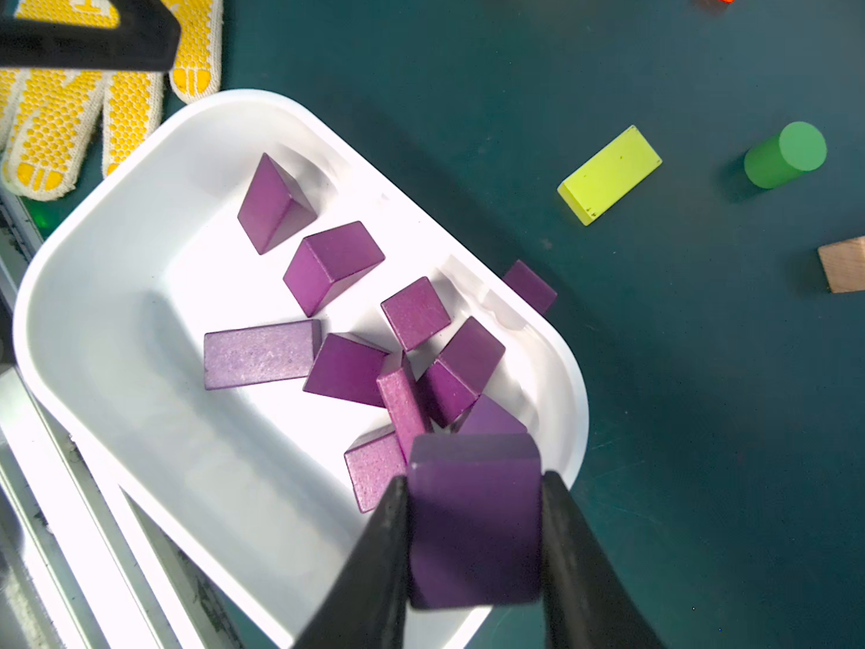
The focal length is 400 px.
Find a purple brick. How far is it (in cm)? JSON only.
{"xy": [474, 478], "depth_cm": 8.3}
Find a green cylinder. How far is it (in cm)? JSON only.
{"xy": [791, 153], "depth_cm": 24.2}
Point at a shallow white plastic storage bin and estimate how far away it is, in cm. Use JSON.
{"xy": [149, 273], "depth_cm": 23.4}
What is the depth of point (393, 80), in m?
0.270
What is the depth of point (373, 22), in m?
0.276
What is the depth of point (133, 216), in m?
0.206
